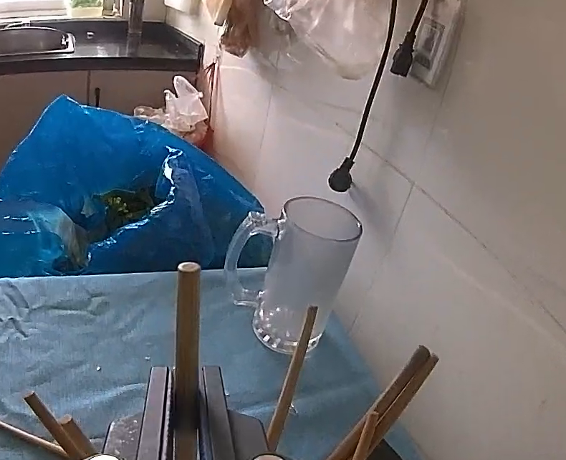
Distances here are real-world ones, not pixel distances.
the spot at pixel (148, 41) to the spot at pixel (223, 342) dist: 1374 mm
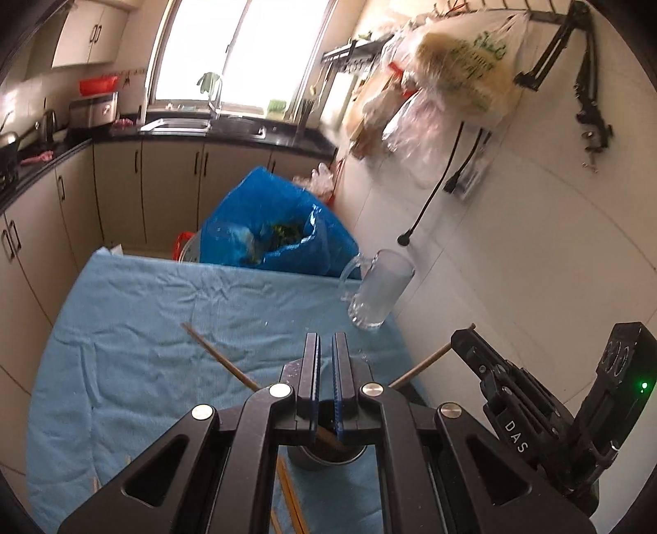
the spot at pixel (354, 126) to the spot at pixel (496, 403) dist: 979 mm
